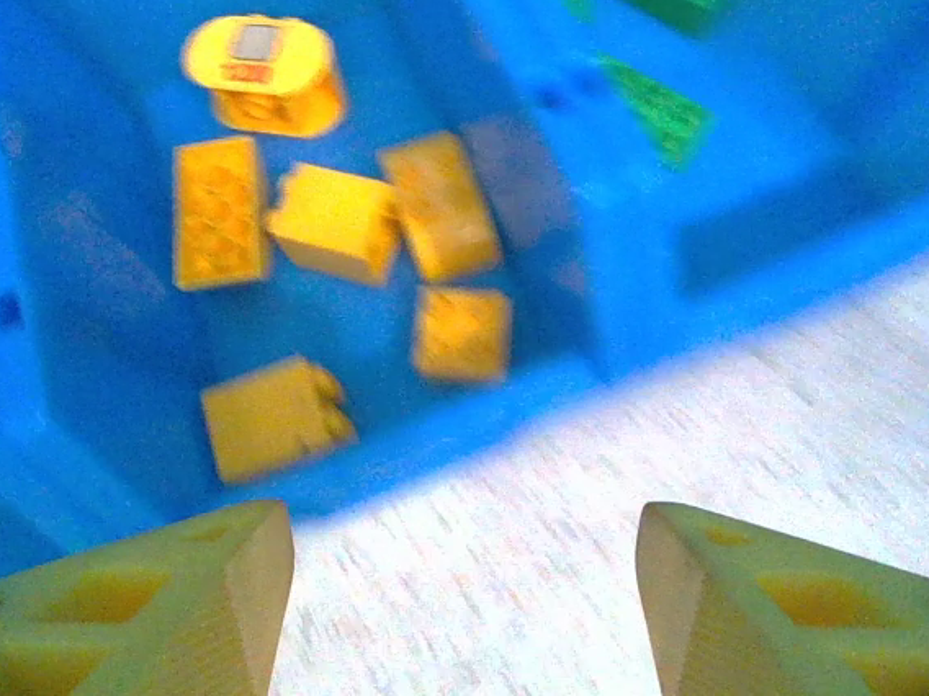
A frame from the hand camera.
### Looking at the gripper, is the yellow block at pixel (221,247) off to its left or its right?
The answer is left.

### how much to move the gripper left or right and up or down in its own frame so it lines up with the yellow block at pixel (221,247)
It's 9.6 cm left and 2.2 cm down in the gripper's frame.

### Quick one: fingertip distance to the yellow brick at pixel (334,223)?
The gap is 16.6 cm.

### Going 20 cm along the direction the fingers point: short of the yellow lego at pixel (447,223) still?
nope

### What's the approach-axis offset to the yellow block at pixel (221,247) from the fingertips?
About 16.5 cm.

